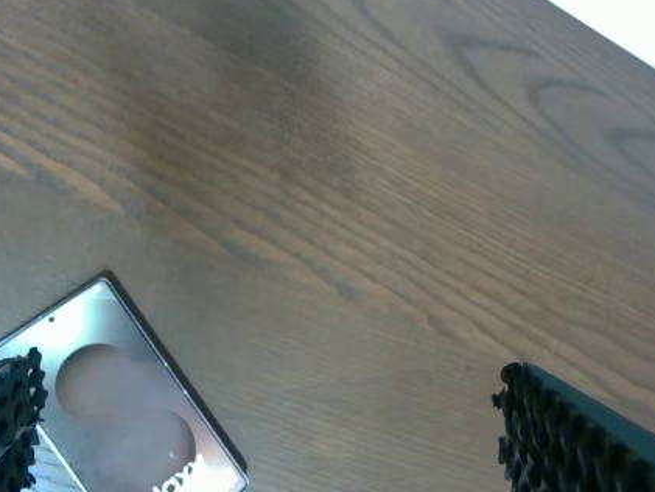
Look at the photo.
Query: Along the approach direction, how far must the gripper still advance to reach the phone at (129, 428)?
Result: Around 0.145m forward.
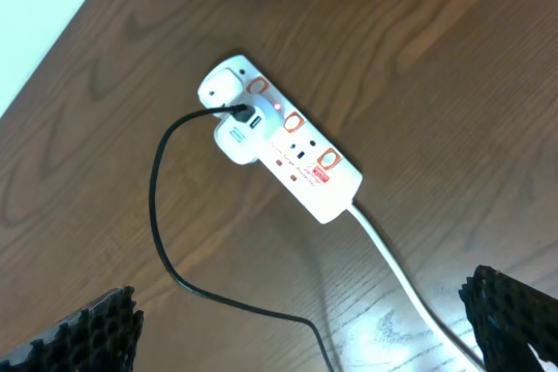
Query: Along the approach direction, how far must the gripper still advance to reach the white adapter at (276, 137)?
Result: Around 0.268m forward.
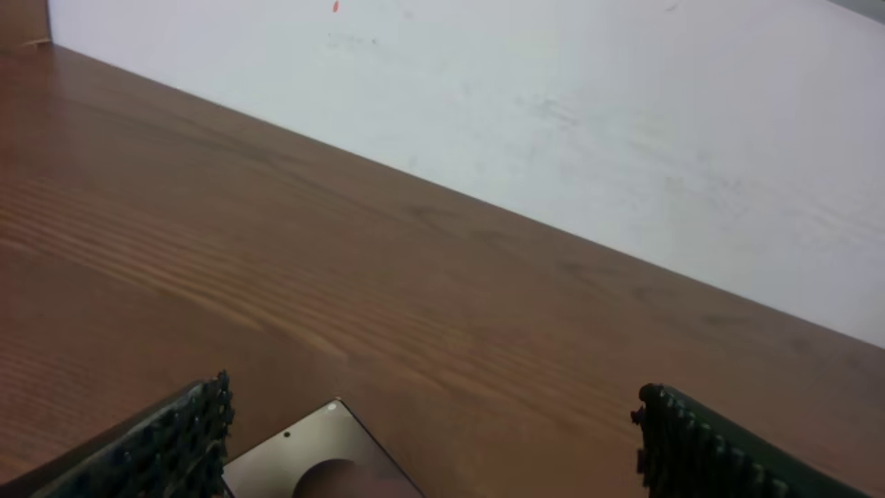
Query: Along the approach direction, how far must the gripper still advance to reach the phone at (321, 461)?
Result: Around 0.094m forward.
